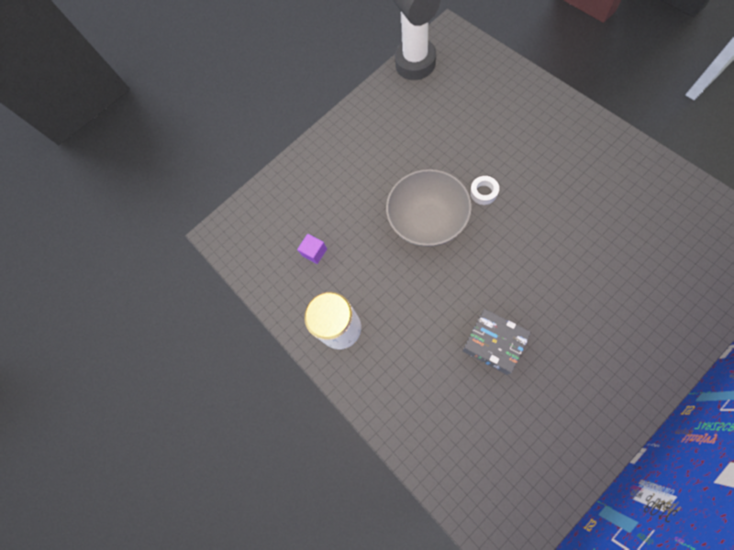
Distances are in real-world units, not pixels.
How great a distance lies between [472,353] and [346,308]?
21.6 cm

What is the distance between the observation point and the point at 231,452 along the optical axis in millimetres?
1537

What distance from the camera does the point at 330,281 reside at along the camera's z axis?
77.3 cm

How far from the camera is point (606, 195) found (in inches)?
29.96

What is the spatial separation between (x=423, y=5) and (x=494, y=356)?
1.995ft

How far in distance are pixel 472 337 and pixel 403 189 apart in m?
0.296

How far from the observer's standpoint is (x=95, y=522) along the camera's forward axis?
1.518 meters

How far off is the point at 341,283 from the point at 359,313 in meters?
0.064

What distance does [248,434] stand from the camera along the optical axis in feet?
5.086

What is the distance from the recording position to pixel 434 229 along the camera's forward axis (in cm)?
77.6

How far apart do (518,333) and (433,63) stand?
1.878 feet

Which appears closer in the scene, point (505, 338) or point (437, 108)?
point (505, 338)

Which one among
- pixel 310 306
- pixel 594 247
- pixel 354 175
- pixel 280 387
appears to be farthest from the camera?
pixel 280 387

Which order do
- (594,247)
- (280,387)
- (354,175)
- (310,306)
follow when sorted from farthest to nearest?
(280,387) > (354,175) > (594,247) > (310,306)

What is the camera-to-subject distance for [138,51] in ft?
7.283

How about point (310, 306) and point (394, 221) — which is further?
point (394, 221)

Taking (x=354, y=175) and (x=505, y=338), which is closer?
(x=505, y=338)

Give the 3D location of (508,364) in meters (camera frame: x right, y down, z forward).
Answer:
(0.219, 0.138, 0.654)

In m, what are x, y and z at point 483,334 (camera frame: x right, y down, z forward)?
(0.185, 0.094, 0.672)

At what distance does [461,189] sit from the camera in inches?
29.44

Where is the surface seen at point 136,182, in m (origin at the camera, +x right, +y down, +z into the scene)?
(-1.070, -0.427, 1.960)

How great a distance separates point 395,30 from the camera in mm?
2056

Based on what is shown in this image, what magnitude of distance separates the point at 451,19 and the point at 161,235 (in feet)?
4.868
